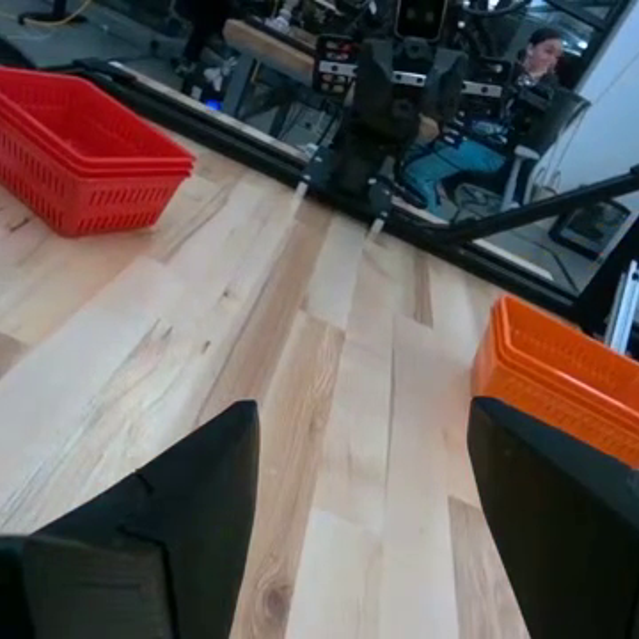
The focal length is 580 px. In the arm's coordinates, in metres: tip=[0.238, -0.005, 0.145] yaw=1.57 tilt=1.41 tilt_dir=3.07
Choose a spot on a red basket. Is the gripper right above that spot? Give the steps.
Red basket: at (89, 201)
Where the gripper would land: below the image
Error right in the image ≈ -0.131 m
Error up in the image ≈ 0.314 m
Image right, in the arm's axes = (cos(yaw), sin(yaw)) = (cos(1.57), sin(1.57)) = (0.001, 1.000)
Image up, in the arm's axes = (-sin(yaw), cos(yaw)) = (-1.000, 0.001)
Move = error right * image right + error up * image up = -0.131 * (0.001, 1.000) + 0.314 * (-1.000, 0.001) = (-0.314, -0.131) m
New position = tip + move = (0.238, -0.005) + (-0.314, -0.131) = (-0.076, -0.136) m
Length of the move = sqrt((-0.314)^2 + (-0.131)^2) = 0.340 m
Lined up (within 0.02 m)? 0.340 >= 0.02, so no
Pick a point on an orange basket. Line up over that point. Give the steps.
Orange basket: at (547, 370)
Where the gripper would land: below the image
Error right in the image ≈ 0.224 m
Error up in the image ≈ 0.273 m
Image right, in the arm's axes = (cos(yaw), sin(yaw)) = (cos(1.57), sin(1.57)) = (0.001, 1.000)
Image up, in the arm's axes = (-sin(yaw), cos(yaw)) = (-1.000, 0.001)
Move = error right * image right + error up * image up = 0.224 * (0.001, 1.000) + 0.273 * (-1.000, 0.001) = (-0.273, 0.224) m
New position = tip + move = (0.238, -0.005) + (-0.273, 0.224) = (-0.035, 0.219) m
Length of the move = sqrt((-0.273)^2 + 0.224^2) = 0.353 m
Lined up before the move (within 0.02 m)? 0.353 >= 0.02, so no
